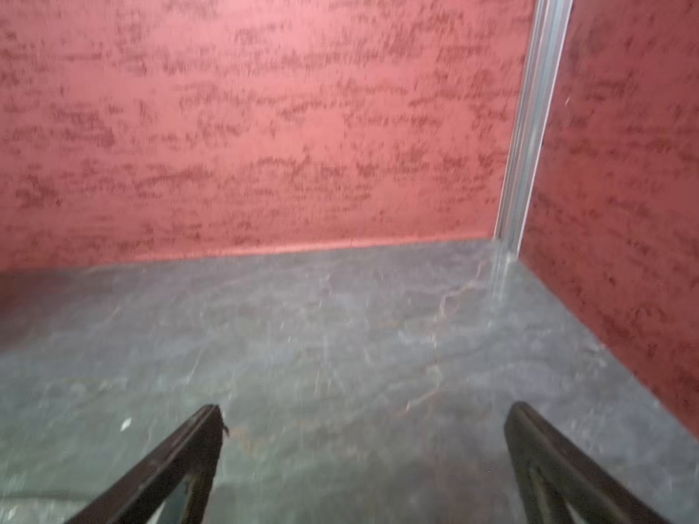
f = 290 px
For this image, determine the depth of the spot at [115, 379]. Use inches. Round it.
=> 12in
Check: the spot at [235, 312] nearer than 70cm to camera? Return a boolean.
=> True
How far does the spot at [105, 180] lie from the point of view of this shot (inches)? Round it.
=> 18in
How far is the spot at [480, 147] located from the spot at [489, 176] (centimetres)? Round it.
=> 5cm
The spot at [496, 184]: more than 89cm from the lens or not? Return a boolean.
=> False
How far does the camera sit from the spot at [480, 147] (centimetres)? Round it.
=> 46cm
